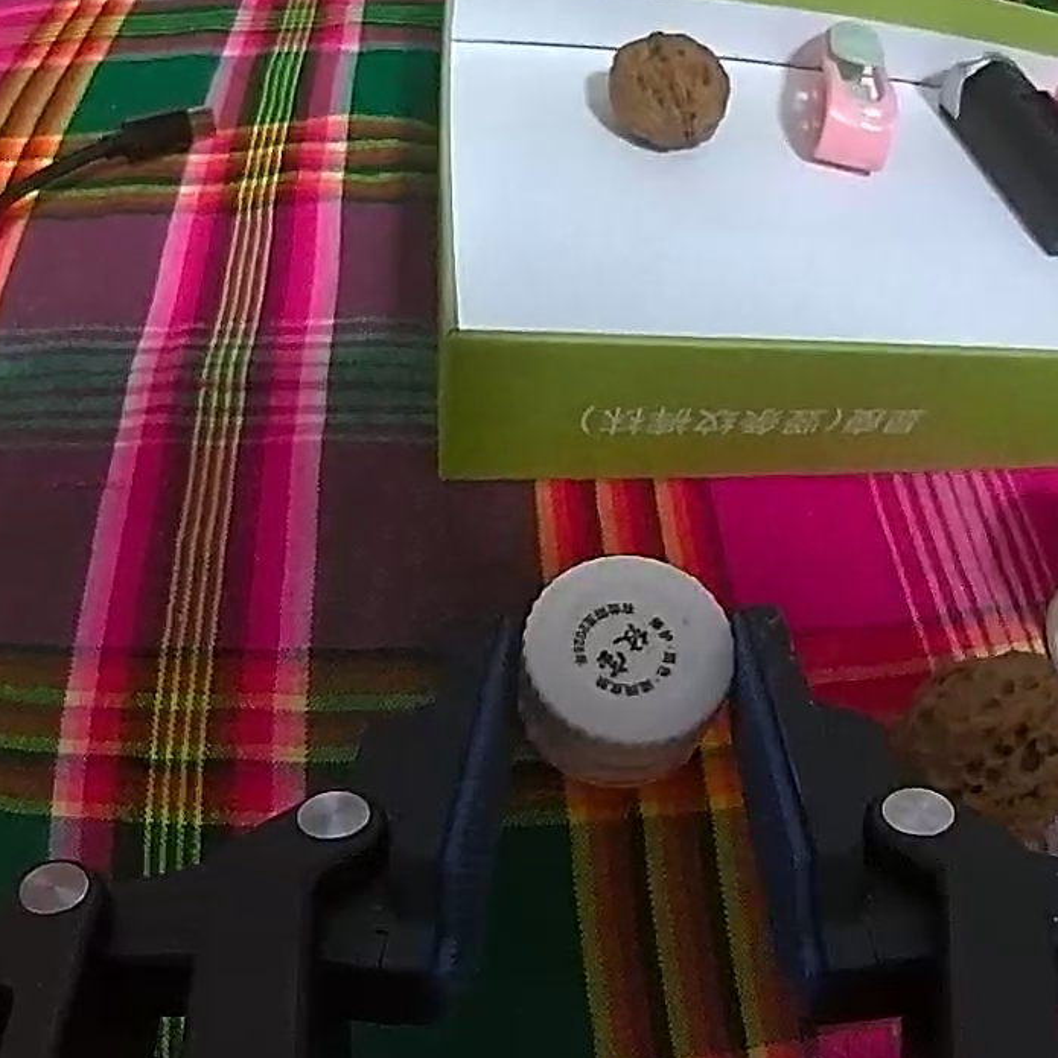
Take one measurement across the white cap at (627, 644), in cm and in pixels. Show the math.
Actual size ≈ 3.0 cm
Endpoints: (620, 787), (633, 554)
Size in pixels = √((633 − 620)² + (787 − 554)²) = 233 px
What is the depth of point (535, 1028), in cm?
10.2
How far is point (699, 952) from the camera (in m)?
0.111
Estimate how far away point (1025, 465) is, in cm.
17.3
